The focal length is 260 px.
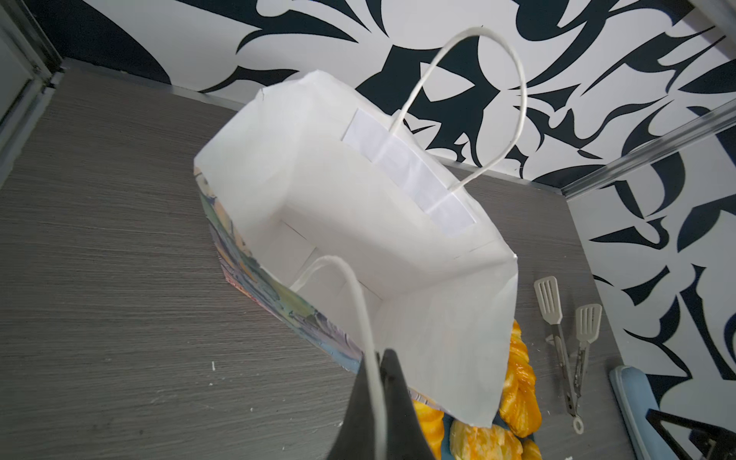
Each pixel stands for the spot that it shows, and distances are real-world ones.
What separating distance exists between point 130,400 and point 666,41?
88.8 cm

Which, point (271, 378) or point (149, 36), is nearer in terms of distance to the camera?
point (271, 378)

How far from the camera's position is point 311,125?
0.221 m

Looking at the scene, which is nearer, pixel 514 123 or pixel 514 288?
pixel 514 288

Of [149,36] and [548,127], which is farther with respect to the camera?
[548,127]

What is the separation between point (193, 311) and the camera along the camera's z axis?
0.327 meters

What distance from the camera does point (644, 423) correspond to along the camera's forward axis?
0.524 meters

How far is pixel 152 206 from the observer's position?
1.151 ft

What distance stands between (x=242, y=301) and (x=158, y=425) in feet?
0.454

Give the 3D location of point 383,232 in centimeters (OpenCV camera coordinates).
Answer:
(0.8, 1.3, 30.3)

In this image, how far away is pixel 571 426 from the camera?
0.495 meters

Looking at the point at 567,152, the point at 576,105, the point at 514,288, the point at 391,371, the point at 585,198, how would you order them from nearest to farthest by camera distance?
the point at 391,371 < the point at 514,288 < the point at 576,105 < the point at 567,152 < the point at 585,198

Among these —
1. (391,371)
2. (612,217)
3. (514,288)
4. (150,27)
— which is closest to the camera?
(391,371)

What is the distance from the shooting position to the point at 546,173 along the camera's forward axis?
2.408 ft

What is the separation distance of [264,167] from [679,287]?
2.904ft

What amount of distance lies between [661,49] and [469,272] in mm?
526

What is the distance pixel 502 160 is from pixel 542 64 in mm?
250

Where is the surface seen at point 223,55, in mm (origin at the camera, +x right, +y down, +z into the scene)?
(-244, -245, 408)

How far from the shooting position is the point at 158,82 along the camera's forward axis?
1.424 feet

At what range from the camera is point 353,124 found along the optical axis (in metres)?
0.216

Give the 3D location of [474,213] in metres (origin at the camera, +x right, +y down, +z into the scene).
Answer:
(0.092, -0.006, 0.241)

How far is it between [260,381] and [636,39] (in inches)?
29.30

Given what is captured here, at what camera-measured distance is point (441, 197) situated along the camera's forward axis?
24.2cm
